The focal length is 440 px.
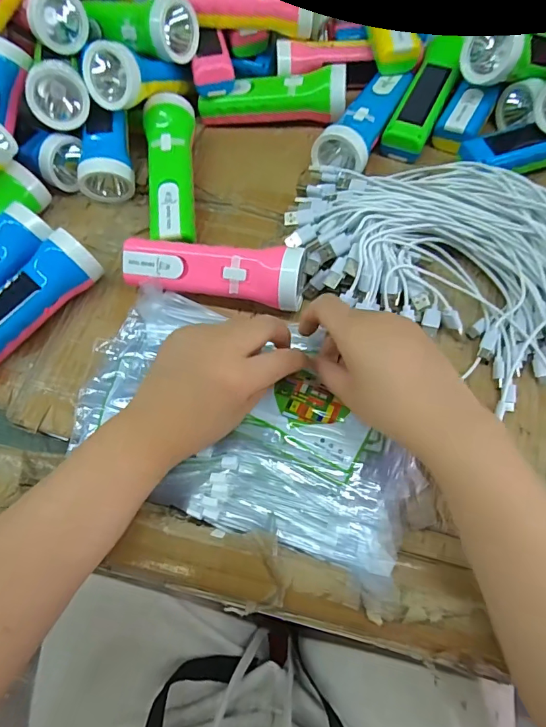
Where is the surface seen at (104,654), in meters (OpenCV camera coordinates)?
(-0.139, 0.240, 0.362)

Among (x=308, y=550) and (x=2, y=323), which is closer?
(x=308, y=550)

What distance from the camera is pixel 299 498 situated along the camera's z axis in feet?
1.01

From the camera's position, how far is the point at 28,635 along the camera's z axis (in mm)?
253

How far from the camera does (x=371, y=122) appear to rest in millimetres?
435

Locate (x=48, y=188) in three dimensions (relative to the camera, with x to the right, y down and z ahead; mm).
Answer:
(-231, -181, 453)

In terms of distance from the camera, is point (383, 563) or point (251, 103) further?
point (251, 103)

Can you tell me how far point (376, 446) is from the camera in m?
0.32

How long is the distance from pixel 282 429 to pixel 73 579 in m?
0.16

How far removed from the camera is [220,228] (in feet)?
1.46

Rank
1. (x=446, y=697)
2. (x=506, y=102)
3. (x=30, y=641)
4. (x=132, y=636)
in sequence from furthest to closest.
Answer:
1. (x=506, y=102)
2. (x=132, y=636)
3. (x=446, y=697)
4. (x=30, y=641)

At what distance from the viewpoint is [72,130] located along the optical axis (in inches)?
17.15

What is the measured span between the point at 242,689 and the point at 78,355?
1.053 feet

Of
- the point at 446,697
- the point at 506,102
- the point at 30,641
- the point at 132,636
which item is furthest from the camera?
the point at 506,102

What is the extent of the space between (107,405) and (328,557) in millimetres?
201

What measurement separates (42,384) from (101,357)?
0.06m

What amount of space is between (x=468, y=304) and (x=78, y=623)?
0.45 metres

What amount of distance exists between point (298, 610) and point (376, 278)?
0.25 metres

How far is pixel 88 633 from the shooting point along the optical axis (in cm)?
38.2

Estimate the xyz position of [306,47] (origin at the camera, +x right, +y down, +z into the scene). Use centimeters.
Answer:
(3.7, -34.6, 48.2)

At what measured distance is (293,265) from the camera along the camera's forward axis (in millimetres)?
350

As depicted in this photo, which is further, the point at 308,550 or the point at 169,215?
the point at 169,215

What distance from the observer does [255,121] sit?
49.6cm
